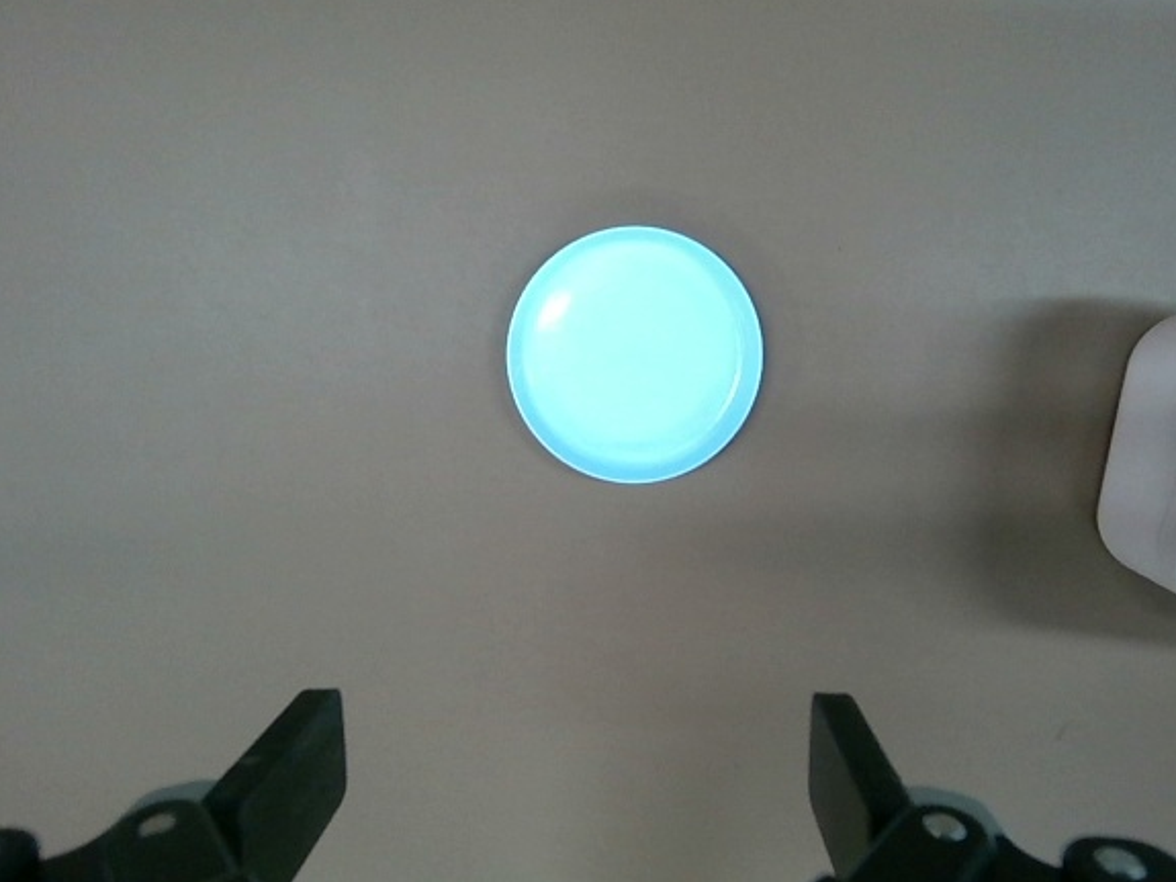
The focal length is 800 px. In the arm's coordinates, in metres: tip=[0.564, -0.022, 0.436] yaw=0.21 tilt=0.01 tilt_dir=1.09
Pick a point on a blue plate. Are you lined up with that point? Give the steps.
Blue plate: pixel (635, 353)
Going straight down, the gripper lands at: (611, 474)
Offset right in the picture ≈ 0.019 m
Offset up in the picture ≈ 0.089 m
Picture right, in the arm's axes = (cos(yaw), sin(yaw)) = (cos(0.21), sin(0.21)) = (0.978, 0.208)
Picture up, in the arm's axes = (-sin(yaw), cos(yaw)) = (-0.208, 0.978)
Move = offset right × picture right + offset up × picture up = 0.019 × (0.978, 0.208) + 0.089 × (-0.208, 0.978) = (0.000, 0.091) m
Target = tip + move = (0.564, -0.022) + (0.000, 0.091) = (0.564, 0.069) m
Distance to move = √(0.000² + 0.091²) = 0.091 m
Lined up (within 0.02 m)? 0.091 ≥ 0.02, so no
